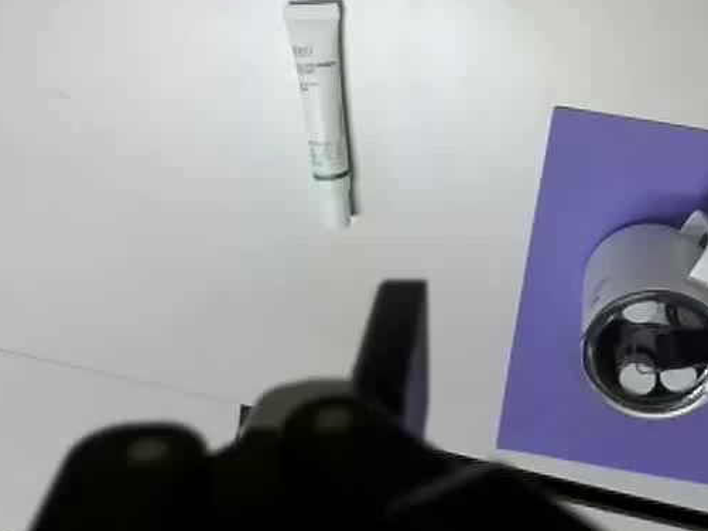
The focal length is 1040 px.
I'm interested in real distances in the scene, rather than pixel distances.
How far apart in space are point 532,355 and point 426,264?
9.8cm

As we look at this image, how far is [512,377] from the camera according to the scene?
0.72 metres

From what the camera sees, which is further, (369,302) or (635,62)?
(369,302)

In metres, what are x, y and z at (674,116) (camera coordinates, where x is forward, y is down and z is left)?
(0.611, -0.091, -0.196)

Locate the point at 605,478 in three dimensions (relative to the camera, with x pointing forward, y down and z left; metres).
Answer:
(0.738, 0.154, -0.181)

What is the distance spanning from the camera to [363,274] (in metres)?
0.71

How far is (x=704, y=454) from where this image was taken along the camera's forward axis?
710 mm

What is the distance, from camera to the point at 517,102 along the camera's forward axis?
2.067 ft

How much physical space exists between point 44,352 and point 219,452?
2.303ft

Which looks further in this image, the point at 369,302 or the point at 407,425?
the point at 369,302

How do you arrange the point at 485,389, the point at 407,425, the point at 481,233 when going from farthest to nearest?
the point at 485,389
the point at 481,233
the point at 407,425

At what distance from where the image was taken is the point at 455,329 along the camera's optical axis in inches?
28.03

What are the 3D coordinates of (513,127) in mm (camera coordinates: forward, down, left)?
(637, -86, -100)

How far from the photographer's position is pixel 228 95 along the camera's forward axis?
67.1cm

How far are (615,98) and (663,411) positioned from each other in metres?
0.19

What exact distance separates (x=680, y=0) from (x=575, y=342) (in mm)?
241

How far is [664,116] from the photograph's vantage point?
61.2cm

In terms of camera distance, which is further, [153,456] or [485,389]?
[485,389]

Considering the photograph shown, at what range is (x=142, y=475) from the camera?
108 millimetres

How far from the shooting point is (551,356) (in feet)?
2.31

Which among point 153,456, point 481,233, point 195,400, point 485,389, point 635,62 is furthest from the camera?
point 195,400

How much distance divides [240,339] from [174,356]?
5.2 cm

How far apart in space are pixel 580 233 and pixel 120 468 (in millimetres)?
576
